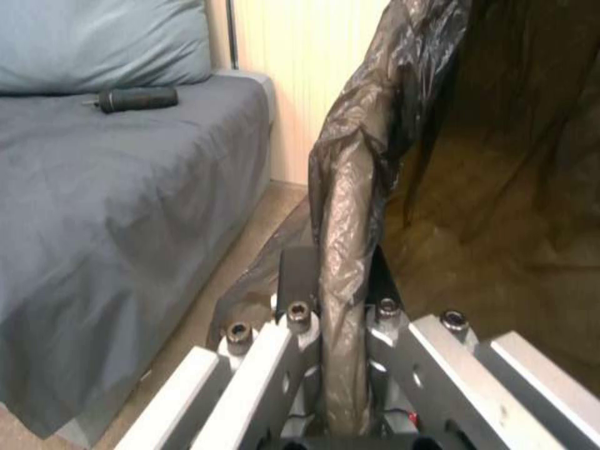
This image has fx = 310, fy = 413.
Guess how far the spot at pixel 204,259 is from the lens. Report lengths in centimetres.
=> 62.1
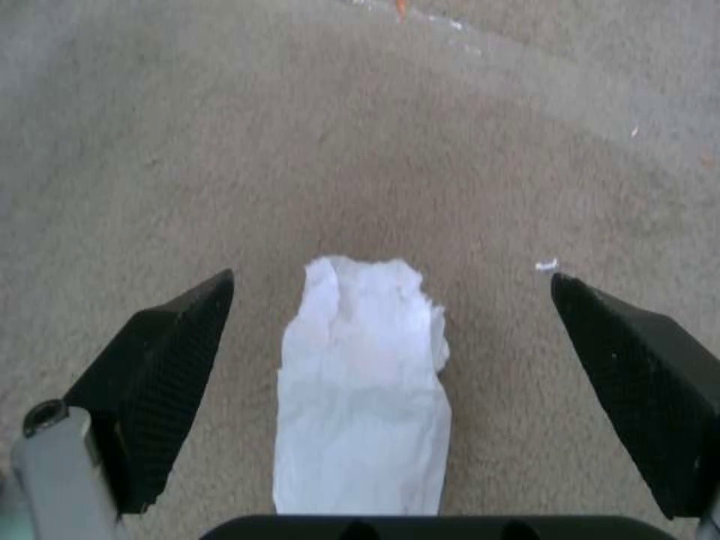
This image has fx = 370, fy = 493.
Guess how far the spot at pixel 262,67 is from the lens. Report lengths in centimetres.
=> 28.4
